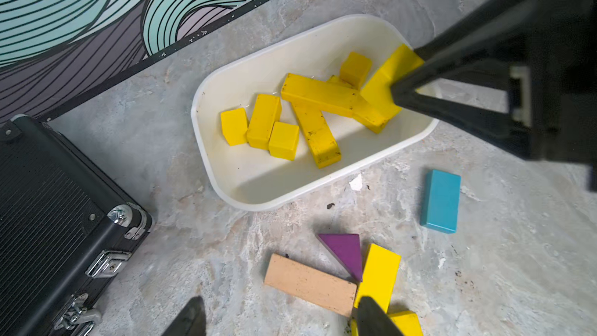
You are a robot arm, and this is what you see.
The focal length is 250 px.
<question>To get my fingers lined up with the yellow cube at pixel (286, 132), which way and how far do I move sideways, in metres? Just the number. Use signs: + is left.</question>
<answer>-0.007</answer>
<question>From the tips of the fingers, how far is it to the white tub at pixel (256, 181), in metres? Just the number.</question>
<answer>0.210</answer>
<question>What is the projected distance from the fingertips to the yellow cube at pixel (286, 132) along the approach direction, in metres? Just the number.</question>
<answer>0.207</answer>
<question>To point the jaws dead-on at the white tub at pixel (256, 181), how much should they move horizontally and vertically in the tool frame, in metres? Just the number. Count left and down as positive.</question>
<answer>(0.029, 0.065)</answer>
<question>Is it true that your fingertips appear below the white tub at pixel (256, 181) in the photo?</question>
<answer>yes</answer>
